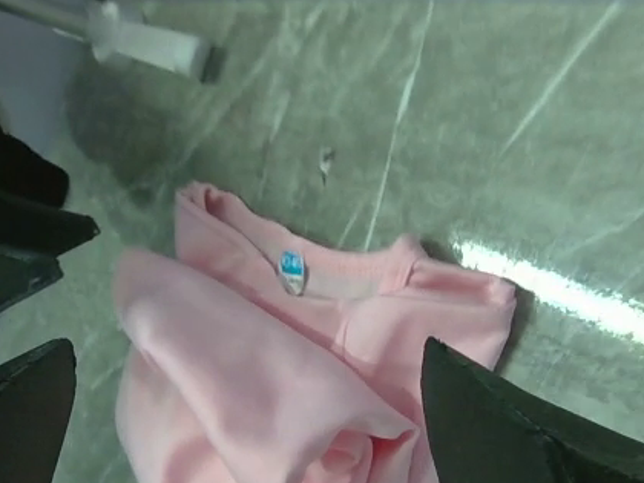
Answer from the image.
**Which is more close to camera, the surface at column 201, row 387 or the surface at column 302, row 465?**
surface at column 302, row 465

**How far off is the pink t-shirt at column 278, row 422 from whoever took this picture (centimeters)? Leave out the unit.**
23.6

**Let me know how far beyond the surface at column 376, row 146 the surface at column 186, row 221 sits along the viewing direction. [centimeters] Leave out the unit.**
8.8

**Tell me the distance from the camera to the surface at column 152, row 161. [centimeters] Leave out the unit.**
49.8

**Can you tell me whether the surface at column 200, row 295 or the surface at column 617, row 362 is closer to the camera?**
surface at column 617, row 362

